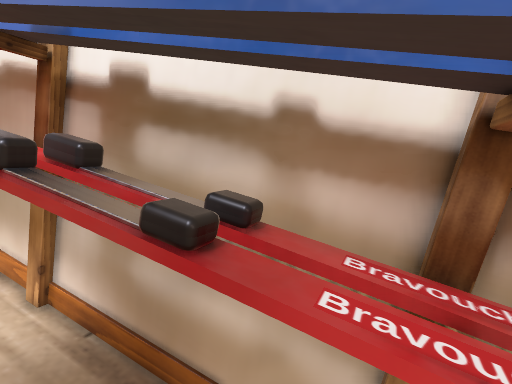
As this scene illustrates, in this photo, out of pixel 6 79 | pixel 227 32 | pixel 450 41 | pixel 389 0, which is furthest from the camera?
pixel 6 79

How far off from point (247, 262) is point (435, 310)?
205mm

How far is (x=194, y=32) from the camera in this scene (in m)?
0.340

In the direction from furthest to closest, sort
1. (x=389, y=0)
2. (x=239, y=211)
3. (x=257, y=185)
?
(x=257, y=185), (x=239, y=211), (x=389, y=0)

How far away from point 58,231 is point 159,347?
1.415ft

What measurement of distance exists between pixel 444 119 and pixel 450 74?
0.137 m

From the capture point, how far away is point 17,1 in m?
0.375

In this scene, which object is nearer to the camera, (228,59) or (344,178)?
(228,59)

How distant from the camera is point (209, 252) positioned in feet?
1.069

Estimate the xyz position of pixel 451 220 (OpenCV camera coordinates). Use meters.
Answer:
(0.259, 0.038, 0.393)

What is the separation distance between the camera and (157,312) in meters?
0.695

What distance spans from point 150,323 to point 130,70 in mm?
586

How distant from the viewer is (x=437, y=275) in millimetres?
406

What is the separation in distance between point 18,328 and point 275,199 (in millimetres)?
757

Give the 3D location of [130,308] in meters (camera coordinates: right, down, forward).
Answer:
(-0.310, 0.288, 0.733)

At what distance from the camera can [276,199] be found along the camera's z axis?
53.9 cm

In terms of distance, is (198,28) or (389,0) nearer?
(389,0)

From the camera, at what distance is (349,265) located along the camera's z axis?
1.223 ft

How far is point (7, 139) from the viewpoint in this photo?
0.452m

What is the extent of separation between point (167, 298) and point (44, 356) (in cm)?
32.7

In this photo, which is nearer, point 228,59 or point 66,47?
point 228,59

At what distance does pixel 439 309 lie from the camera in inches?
12.26

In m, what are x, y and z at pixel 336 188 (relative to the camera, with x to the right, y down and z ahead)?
(0.133, -0.006, 0.492)
